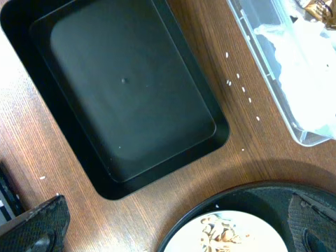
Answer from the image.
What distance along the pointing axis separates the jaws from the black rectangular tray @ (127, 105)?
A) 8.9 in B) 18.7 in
A) 8.9 in

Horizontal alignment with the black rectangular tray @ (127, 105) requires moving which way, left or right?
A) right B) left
B) left

